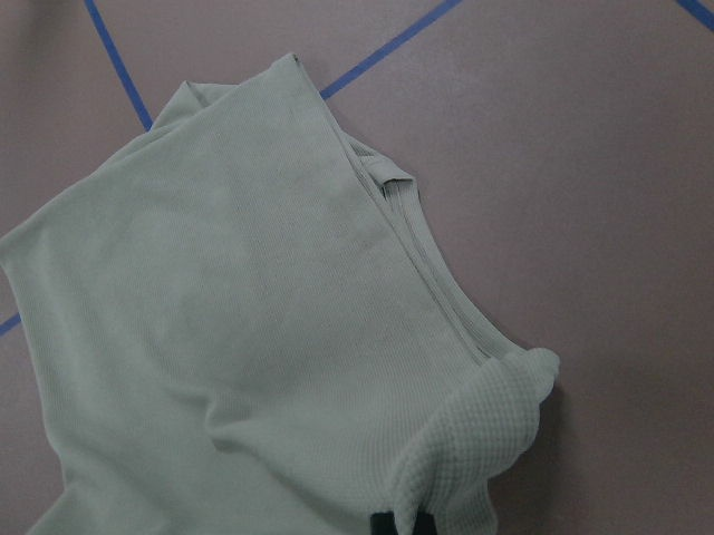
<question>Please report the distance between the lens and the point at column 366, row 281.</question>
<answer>Approx. 0.370 m</answer>
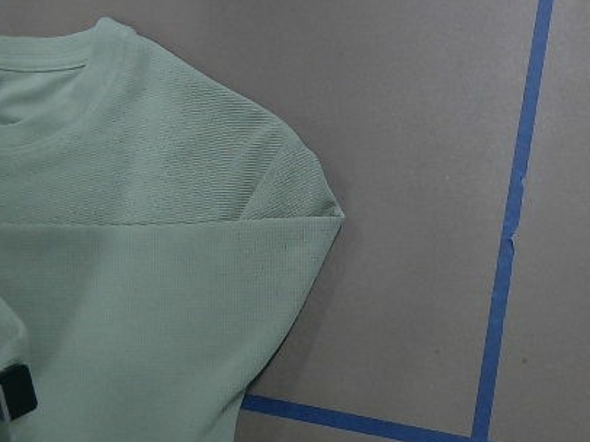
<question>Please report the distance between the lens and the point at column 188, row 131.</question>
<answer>Approx. 0.471 m</answer>
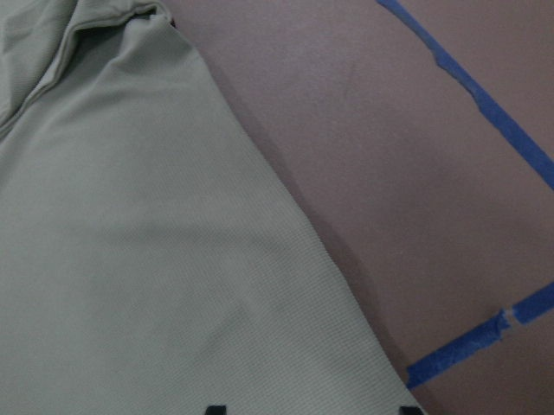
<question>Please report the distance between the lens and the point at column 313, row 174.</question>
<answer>Approx. 0.246 m</answer>
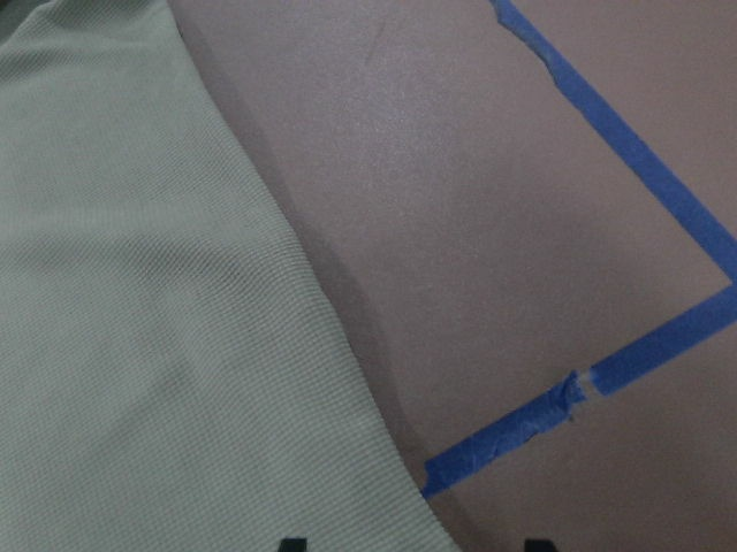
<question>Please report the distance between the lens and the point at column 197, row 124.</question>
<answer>Approx. 0.238 m</answer>
